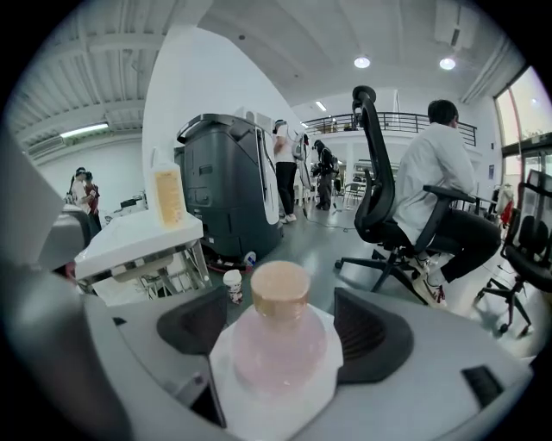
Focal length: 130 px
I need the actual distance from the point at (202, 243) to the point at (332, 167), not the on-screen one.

2699 millimeters

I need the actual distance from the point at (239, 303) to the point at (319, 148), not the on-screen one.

2861 millimeters

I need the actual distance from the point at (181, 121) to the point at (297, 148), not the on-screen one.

1622 millimeters

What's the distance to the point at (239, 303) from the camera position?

632 millimeters

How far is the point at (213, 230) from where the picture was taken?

797 millimeters

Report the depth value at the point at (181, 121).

1199 millimeters

